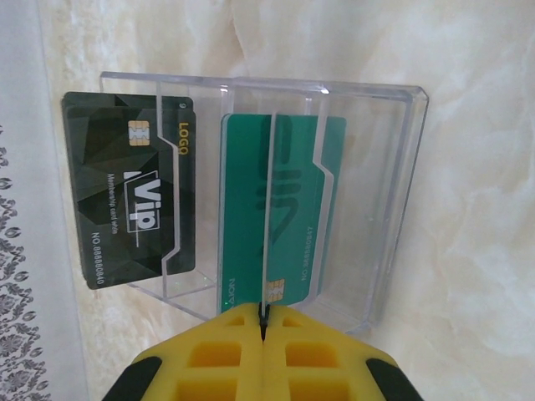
- true width of the black VIP card located at <132, 175>: 5.4 centimeters.
- the thin credit card located at <305, 181> depth: 13.1 centimeters.
- approx. length of the black VIP card located at <132, 175>: 8.5 centimeters.
- camera range to the black VIP card located at <132, 175>: 14.9 centimeters.
